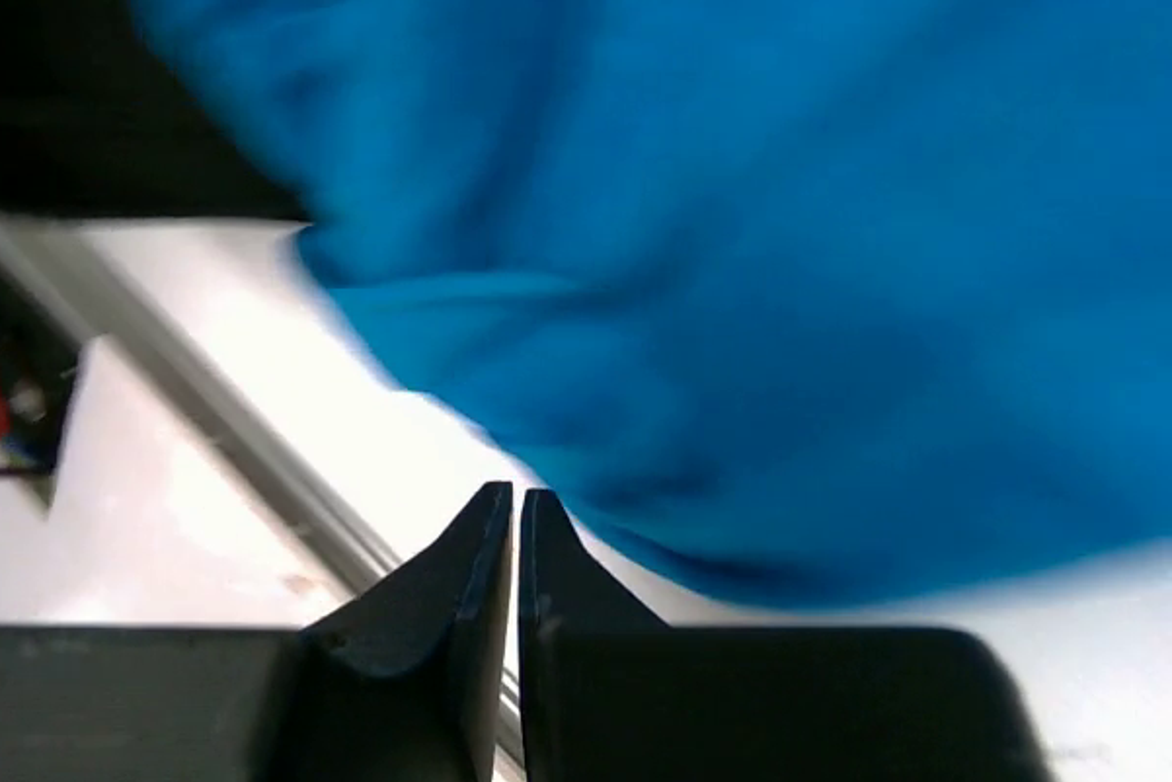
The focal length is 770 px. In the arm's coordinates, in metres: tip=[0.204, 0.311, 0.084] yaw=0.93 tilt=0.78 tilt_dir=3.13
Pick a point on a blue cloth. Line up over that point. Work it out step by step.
Blue cloth: at (779, 242)
Spot straight below the gripper: (652, 426)
Error right in the picture ≈ 0.029 m
Error up in the picture ≈ 0.049 m
Picture right, in the arm's axes = (cos(yaw), sin(yaw)) = (cos(0.93), sin(0.93)) = (0.598, 0.802)
Picture up, in the arm's axes = (-sin(yaw), cos(yaw)) = (-0.802, 0.598)
Move = error right × picture right + error up × picture up = 0.029 × (0.598, 0.802) + 0.049 × (-0.802, 0.598) = (-0.022, 0.053) m
New position = tip + move = (0.204, 0.311) + (-0.022, 0.053) = (0.182, 0.364) m
Distance to move = √((-0.022)² + 0.053²) = 0.057 m
Lined up before the move (within 0.02 m)? 0.057 ≥ 0.02, so no
